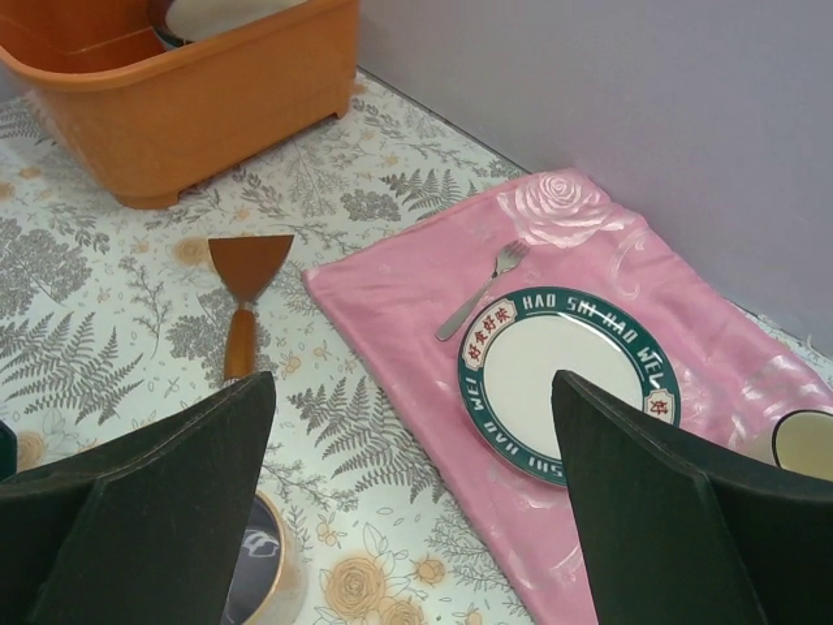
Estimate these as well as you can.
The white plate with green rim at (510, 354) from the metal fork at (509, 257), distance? ~12.3 centimetres
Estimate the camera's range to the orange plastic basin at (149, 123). ~47.1 centimetres
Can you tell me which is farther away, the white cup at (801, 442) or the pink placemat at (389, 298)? the pink placemat
